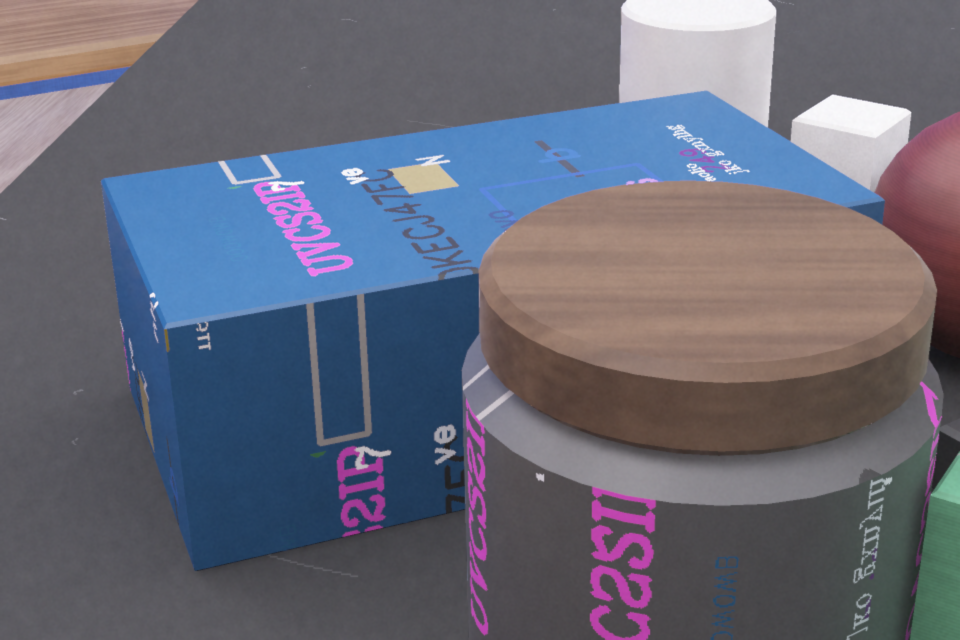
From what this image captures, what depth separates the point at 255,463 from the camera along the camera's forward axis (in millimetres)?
320

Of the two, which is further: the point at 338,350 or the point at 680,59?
the point at 680,59

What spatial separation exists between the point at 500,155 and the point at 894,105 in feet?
0.860

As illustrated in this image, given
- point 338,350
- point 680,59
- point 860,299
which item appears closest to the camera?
point 860,299

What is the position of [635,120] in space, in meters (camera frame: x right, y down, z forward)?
(0.041, -0.052, 0.399)

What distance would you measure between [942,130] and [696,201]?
0.150 m

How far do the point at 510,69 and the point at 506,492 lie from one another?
16.67 inches

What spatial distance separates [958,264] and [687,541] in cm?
18.1

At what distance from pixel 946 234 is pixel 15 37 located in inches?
54.04

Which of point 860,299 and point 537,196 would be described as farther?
point 537,196

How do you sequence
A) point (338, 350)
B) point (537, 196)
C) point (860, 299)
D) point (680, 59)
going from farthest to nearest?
point (680, 59) → point (537, 196) → point (338, 350) → point (860, 299)

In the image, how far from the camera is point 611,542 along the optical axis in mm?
220

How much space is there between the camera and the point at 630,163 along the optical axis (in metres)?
0.372

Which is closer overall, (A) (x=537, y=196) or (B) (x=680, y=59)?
(A) (x=537, y=196)

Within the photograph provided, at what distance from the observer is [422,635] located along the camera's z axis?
1.005 feet

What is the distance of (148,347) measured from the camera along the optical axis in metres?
0.333

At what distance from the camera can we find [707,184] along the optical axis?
0.871 ft

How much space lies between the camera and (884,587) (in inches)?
9.12

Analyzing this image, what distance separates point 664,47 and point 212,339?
0.649 feet

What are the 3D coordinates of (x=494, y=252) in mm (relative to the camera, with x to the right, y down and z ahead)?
(2, -11, 242)

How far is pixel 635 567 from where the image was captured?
0.220 meters

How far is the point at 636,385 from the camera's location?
21.0cm

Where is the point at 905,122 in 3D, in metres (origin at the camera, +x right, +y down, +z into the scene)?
(0.139, -0.064, 0.495)
